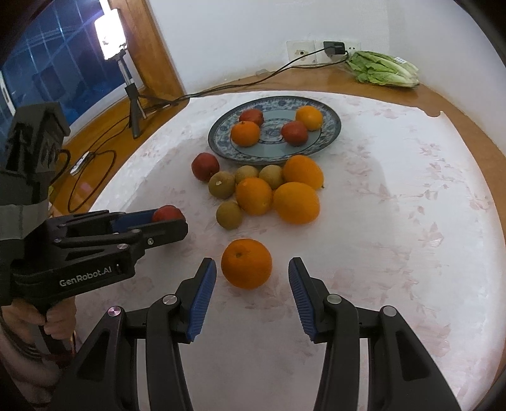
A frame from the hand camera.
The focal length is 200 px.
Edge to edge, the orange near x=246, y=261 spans 3.4 centimeters.
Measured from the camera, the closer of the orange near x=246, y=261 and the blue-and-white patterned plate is the orange.
